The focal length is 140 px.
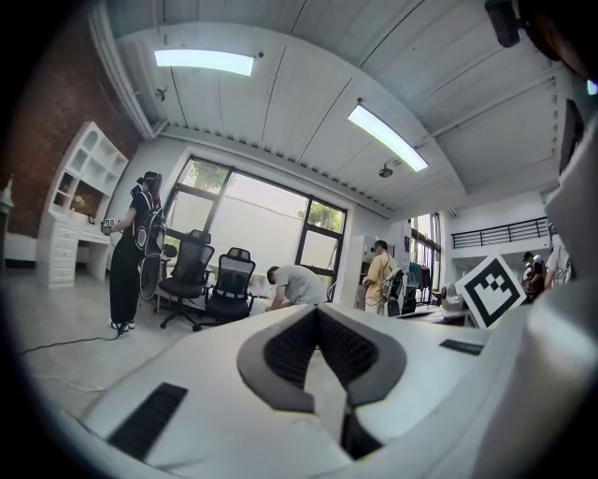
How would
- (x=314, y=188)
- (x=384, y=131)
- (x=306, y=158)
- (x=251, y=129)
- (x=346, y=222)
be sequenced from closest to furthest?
1. (x=384, y=131)
2. (x=251, y=129)
3. (x=306, y=158)
4. (x=314, y=188)
5. (x=346, y=222)

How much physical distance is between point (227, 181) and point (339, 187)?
205.7 cm

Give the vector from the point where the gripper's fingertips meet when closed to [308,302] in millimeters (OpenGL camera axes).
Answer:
(16, -526, -1007)

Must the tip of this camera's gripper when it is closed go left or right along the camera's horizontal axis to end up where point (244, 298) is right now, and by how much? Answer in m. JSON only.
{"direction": "left", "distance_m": 0.820}

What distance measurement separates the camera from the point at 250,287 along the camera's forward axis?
2.155 meters

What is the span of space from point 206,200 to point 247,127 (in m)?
1.320

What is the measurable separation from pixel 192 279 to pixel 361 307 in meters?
2.514

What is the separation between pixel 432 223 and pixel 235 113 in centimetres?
645.2

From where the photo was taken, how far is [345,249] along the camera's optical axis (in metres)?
2.759

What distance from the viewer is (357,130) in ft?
4.817

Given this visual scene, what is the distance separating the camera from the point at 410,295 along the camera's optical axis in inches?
118.25

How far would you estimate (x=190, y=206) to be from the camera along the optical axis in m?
1.907

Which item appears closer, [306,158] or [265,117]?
[265,117]

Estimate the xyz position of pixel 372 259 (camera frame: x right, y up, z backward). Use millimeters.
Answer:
(1157, -450, -2311)

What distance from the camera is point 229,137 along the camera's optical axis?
187.5cm

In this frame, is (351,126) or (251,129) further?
(251,129)

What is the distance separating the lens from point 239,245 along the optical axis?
7.154 ft

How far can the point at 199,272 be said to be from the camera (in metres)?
1.551

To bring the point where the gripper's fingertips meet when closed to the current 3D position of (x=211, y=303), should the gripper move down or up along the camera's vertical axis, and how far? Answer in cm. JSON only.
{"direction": "down", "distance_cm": 68.6}

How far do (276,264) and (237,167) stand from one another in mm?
1841

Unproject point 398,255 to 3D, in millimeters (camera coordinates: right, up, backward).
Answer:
(2295, -548, -3125)

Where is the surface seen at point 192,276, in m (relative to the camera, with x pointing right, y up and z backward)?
(-1.454, -0.549, -1.493)

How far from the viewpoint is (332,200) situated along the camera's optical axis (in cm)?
283.1

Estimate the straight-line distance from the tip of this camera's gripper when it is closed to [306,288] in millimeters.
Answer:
1125

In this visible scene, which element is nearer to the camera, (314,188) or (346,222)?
(314,188)

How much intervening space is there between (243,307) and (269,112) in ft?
7.792

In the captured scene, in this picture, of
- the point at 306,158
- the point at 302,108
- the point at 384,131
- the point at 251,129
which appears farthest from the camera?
the point at 306,158
